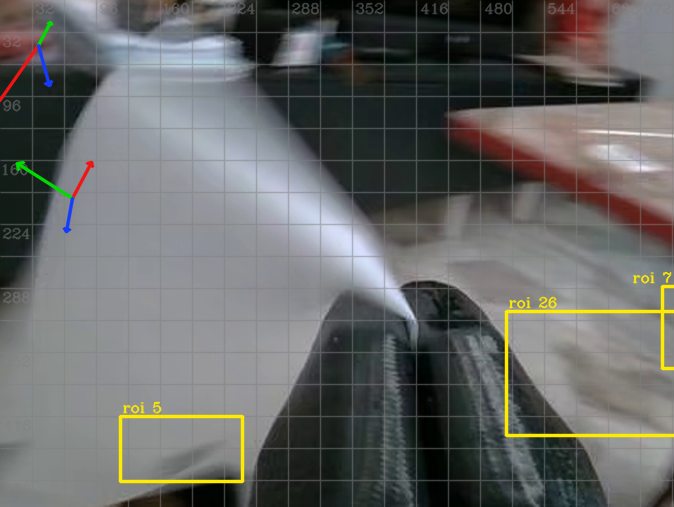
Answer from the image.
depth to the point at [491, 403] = 0.065 meters.
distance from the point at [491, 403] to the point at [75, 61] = 1.058 meters.
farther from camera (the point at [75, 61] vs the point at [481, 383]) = The point at [75, 61].
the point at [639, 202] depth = 0.428 meters.
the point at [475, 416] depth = 0.064 meters.
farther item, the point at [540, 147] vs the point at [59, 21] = The point at [59, 21].
